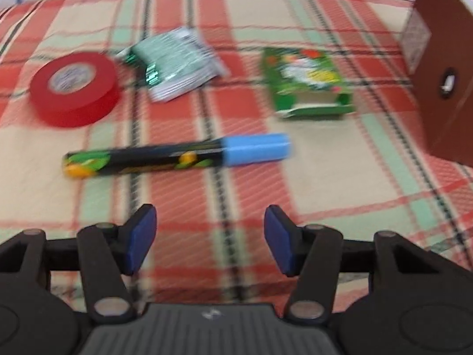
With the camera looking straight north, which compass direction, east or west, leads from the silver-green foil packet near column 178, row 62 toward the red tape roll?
west
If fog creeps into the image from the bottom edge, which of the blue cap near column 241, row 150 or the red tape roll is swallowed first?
the blue cap
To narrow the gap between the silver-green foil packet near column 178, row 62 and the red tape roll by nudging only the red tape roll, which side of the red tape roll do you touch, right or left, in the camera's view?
left
